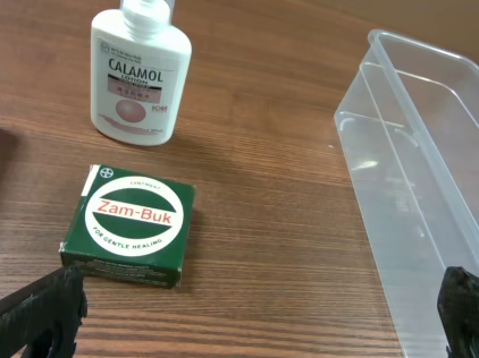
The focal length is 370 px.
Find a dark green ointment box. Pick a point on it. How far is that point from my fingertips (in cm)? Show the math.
Where the fingertips would meet: at (260, 285), depth ~ 9.5 cm
Dark green ointment box: at (123, 245), depth ~ 20.4 cm
Ahead = object depth - fingertip depth = 20.4 - 9.5 = 10.9 cm
Right of the fingertips ~ -7.7 cm
Down from the fingertips ~ 1.6 cm
Straight-line distance = sqrt(ahead**2 + right**2 + down**2) = sqrt(10.9**2 + (-7.7)**2 + 1.6**2) = 13.4 cm
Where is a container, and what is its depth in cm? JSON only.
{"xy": [465, 227], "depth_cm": 19.9}
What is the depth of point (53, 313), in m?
0.082
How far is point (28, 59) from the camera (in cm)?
31.1
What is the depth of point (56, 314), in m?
0.083
